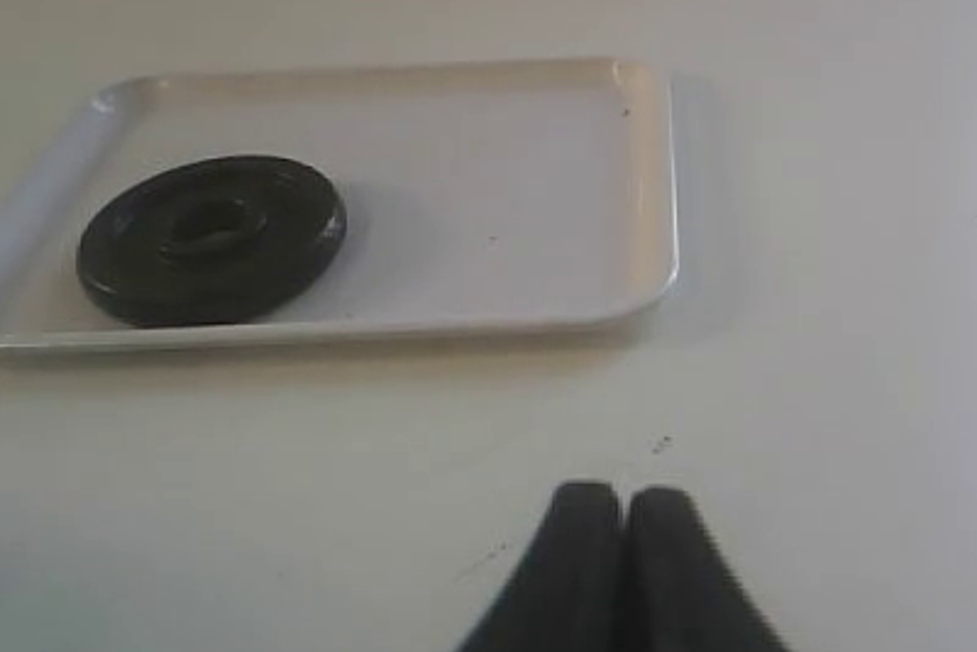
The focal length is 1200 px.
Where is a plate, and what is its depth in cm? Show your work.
Position in the image: (213, 238)
Endpoints: (77, 253), (347, 231)
Apparent size = sqrt((347 - 77)**2 + (253 - 231)**2) = 271 px
Real size ~ 9.2 cm
Depth = focal length * real size / apparent size = 1200 * 9.2 / 271 = 40.7 cm
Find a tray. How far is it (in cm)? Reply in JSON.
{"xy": [555, 177], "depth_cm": 47.6}
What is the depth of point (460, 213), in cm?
46.0
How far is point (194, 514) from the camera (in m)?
0.34
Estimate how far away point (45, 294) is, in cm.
43.5
